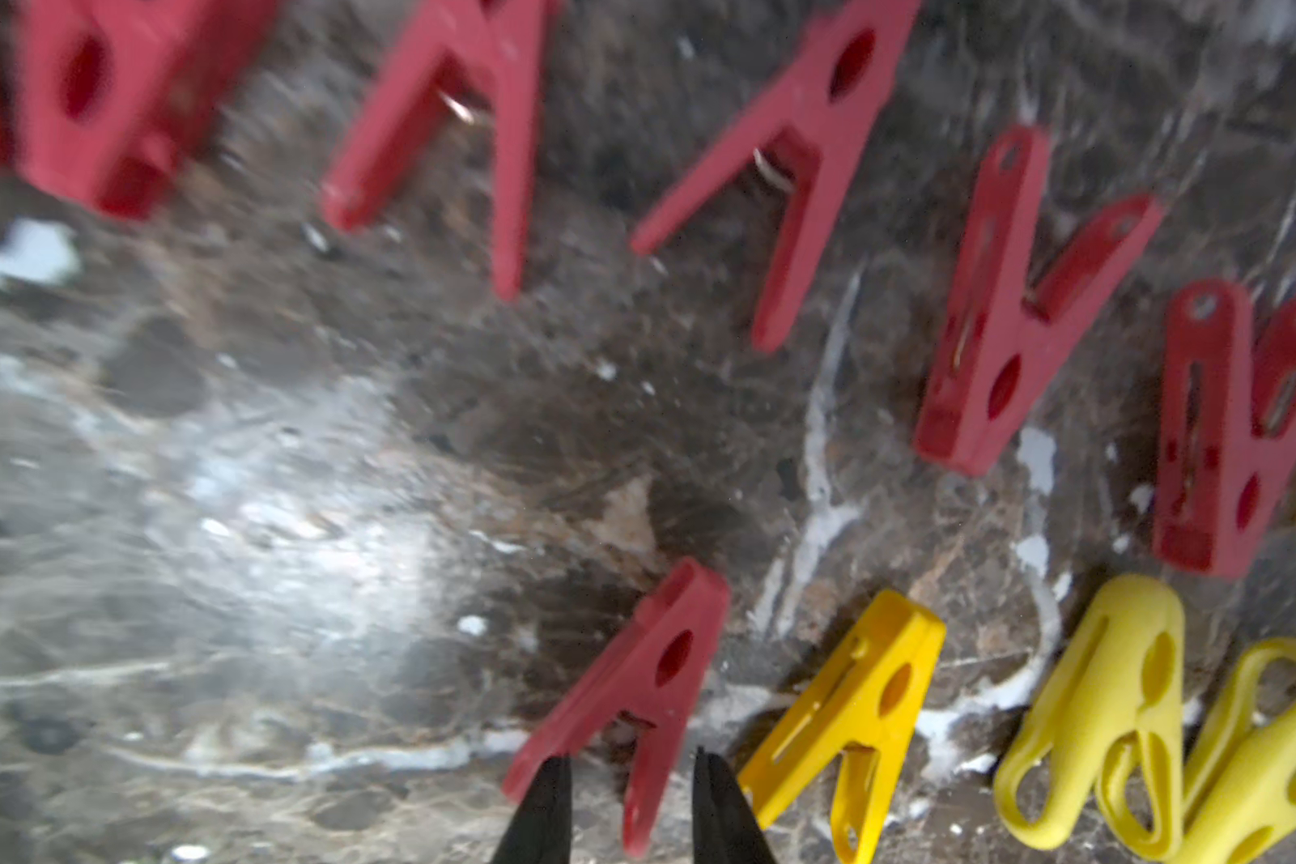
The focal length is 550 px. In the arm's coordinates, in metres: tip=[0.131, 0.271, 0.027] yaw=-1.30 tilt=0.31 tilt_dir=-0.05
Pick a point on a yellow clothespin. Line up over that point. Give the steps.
Yellow clothespin: pixel (855, 709)
Going straight down, the gripper lands at: (626, 734)
Error right in the image ~ 0.045 m
Error up in the image ~ 0.003 m
Image right, in the arm's axes = (cos(yaw), sin(yaw)) = (cos(-1.30), sin(-1.30)) = (0.267, -0.964)
Image up, in the arm's axes = (-sin(yaw), cos(yaw)) = (0.964, 0.267)
Move = error right * image right + error up * image up = 0.045 * (0.267, -0.964) + 0.003 * (0.964, 0.267) = (0.015, -0.043) m
Goal = tip + move = (0.131, 0.271) + (0.015, -0.043) = (0.146, 0.228) m
Distance to move = sqrt(0.015**2 + (-0.043)**2) = 0.046 m
Lined up before moving (within 0.02 m)? 0.046 >= 0.02, so no
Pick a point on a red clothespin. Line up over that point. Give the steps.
Red clothespin: pixel (806, 122)
Going straight down, the gripper lands at: (626, 734)
Error right in the image ~ 0.028 m
Error up in the image ~ 0.100 m
Image right, in the arm's axes = (cos(yaw), sin(yaw)) = (cos(-1.30), sin(-1.30)) = (0.267, -0.964)
Image up, in the arm's axes = (-sin(yaw), cos(yaw)) = (0.964, 0.267)
Move = error right * image right + error up * image up = 0.028 * (0.267, -0.964) + 0.100 * (0.964, 0.267) = (0.104, 0.000) m
Goal = tip + move = (0.131, 0.271) + (0.104, 0.000) = (0.235, 0.271) m
Distance to move = sqrt(0.104**2 + 0.000**2) = 0.104 m
Lined up before moving (within 0.02 m)? 0.104 >= 0.02, so no
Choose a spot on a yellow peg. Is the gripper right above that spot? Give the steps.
Yellow peg: pixel (1102, 723)
Going straight down, the gripper lands at: (626, 734)
Error right in the image ~ 0.099 m
Error up in the image ~ -0.002 m
Image right, in the arm's axes = (cos(yaw), sin(yaw)) = (cos(-1.30), sin(-1.30)) = (0.267, -0.964)
Image up, in the arm's axes = (-sin(yaw), cos(yaw)) = (0.964, 0.267)
Move = error right * image right + error up * image up = 0.099 * (0.267, -0.964) + (-0.002) * (0.964, 0.267) = (0.025, -0.096) m
Goal = tip + move = (0.131, 0.271) + (0.025, -0.096) = (0.156, 0.175) m
Distance to move = sqrt(0.025**2 + (-0.096)**2) = 0.099 m
Lined up (within 0.02 m)? 0.099 >= 0.02, so no
